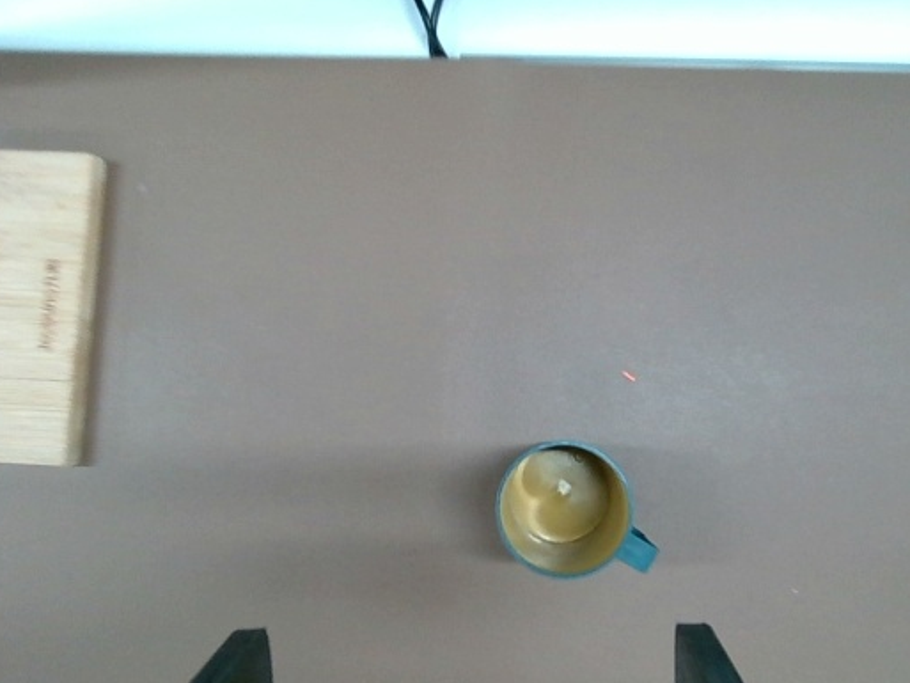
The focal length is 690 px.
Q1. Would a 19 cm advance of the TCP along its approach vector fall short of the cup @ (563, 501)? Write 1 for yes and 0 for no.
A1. 1

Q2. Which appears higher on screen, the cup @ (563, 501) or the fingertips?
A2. In the 2D image, the cup @ (563, 501) appears higher than the fingertips.

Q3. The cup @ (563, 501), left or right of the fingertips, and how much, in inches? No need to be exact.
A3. For the cup @ (563, 501): 2 in to the right.

